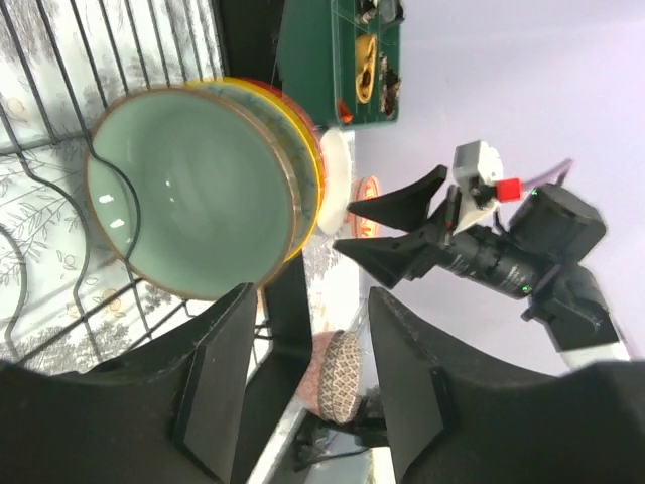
Does the spot at column 136, row 261 fall at a range of less than 50 centimetres from the camera?
=> Yes
How far away from the viewer does the pale green bowl at pixel column 191, row 192 sit?
=> Approximately 22.0 centimetres
For this image, determine the depth of the spot at column 319, row 427.
=> Approximately 58.8 centimetres
Depth estimate for the spot at column 126, row 117, please.
=> Approximately 19.6 centimetres
What depth does the camera see the spot at column 490, row 171 at?
=> Approximately 33.9 centimetres
